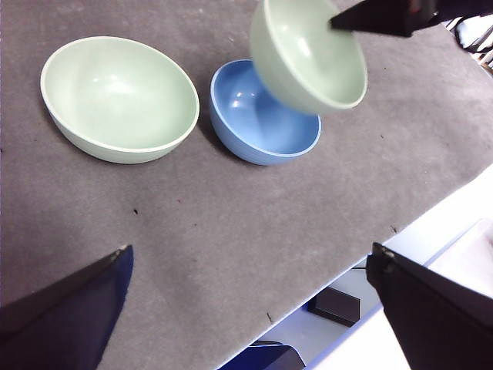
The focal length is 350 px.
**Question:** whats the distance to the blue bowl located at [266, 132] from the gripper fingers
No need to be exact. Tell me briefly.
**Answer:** 13 inches, roughly.

